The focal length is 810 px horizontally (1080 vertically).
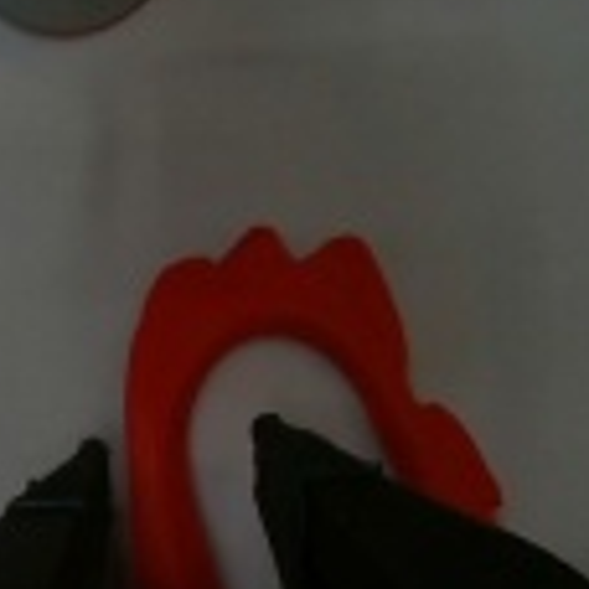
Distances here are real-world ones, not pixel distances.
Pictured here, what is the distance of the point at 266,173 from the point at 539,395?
0.066 metres

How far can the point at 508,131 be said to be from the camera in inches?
7.52

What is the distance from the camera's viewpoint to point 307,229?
176mm

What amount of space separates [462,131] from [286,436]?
8.0cm

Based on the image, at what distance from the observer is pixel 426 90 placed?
0.627 ft

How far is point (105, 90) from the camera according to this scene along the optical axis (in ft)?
0.587

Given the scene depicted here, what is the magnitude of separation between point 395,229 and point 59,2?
83 millimetres

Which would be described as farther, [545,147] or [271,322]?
[545,147]

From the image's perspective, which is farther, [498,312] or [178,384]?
[498,312]

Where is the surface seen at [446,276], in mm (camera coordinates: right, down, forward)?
(31, -3, 177)

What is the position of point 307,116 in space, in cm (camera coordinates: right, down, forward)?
(0.2, -3.0, 18.4)

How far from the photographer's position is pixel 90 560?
0.120 meters

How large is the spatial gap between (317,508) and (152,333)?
2.05 inches

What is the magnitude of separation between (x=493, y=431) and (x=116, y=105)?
3.75 inches

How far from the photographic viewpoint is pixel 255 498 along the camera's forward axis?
0.489ft

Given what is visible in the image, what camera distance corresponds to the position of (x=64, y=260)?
0.165m

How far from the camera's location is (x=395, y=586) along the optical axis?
8.9 cm

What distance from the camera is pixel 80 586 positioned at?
0.112m

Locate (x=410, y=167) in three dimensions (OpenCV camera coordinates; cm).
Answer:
(2.5, -2.1, 18.4)
